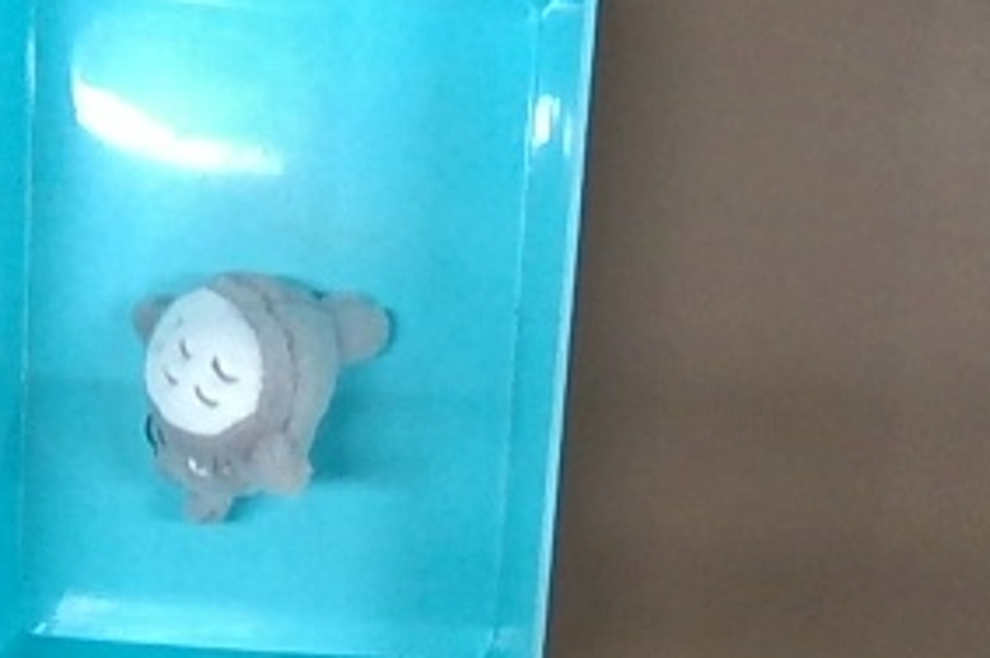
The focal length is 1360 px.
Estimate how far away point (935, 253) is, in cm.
60.9
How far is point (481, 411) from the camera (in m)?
0.62
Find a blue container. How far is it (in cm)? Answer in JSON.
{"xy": [183, 96], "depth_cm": 59.5}
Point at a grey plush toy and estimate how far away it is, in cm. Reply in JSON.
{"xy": [246, 351], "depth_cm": 53.2}
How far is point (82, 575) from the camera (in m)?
0.63
